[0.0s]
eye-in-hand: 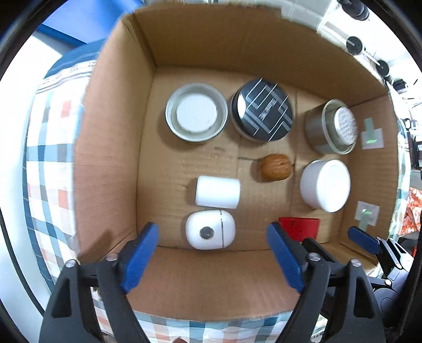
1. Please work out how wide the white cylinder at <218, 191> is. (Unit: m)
0.031
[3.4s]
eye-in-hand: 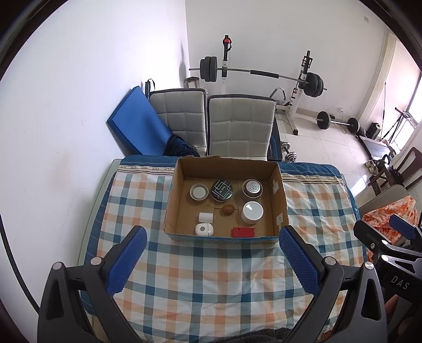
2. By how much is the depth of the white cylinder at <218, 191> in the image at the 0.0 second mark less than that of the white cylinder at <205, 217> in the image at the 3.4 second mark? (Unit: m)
0.328
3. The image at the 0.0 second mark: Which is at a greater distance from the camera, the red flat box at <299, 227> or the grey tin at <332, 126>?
red flat box
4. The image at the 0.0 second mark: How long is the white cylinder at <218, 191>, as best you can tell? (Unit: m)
0.044
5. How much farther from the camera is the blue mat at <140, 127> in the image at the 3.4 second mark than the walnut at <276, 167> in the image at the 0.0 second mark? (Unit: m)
0.620
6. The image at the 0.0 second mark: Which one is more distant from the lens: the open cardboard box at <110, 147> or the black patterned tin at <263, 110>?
black patterned tin
